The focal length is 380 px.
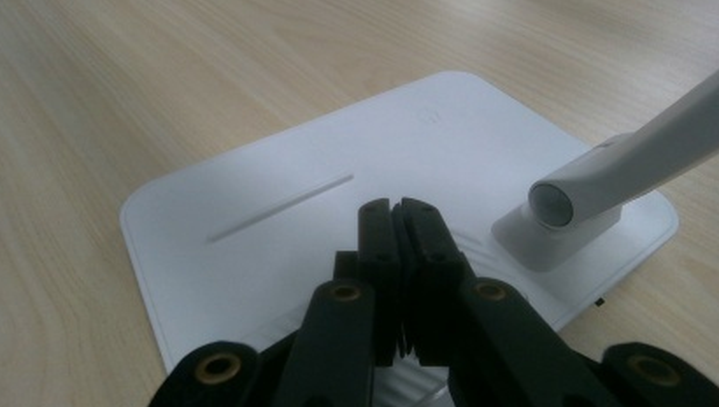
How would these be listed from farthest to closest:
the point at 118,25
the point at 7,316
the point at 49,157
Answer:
1. the point at 118,25
2. the point at 49,157
3. the point at 7,316

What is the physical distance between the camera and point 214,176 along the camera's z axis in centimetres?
14.8

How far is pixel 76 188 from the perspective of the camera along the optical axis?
15.6 centimetres

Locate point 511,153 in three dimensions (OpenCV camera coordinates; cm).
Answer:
(6.2, -2.0, 15.6)

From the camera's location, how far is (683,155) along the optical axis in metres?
0.075

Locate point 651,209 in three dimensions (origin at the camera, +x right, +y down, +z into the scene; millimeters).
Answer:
(104, 2, 134)

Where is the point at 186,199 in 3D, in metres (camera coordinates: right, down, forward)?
(-0.064, -0.002, 0.141)

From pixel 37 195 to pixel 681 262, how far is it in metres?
0.253

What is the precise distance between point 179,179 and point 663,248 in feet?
0.621

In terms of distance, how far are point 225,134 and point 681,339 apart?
0.194 m

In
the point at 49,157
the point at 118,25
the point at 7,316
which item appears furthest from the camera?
the point at 118,25

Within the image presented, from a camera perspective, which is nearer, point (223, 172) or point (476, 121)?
point (223, 172)

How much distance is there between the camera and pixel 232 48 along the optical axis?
227 mm

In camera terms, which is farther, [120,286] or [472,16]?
[472,16]

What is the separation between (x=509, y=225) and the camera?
0.410 feet

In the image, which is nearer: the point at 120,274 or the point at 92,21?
the point at 120,274

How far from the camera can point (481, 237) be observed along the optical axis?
0.422 feet

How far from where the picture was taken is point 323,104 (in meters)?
0.197

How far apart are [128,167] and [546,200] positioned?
0.163 m

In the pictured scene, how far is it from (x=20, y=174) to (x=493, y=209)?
0.631ft

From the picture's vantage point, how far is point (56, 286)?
12.8 cm

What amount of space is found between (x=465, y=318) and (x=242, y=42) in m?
0.221

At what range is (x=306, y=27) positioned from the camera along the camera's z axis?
247mm
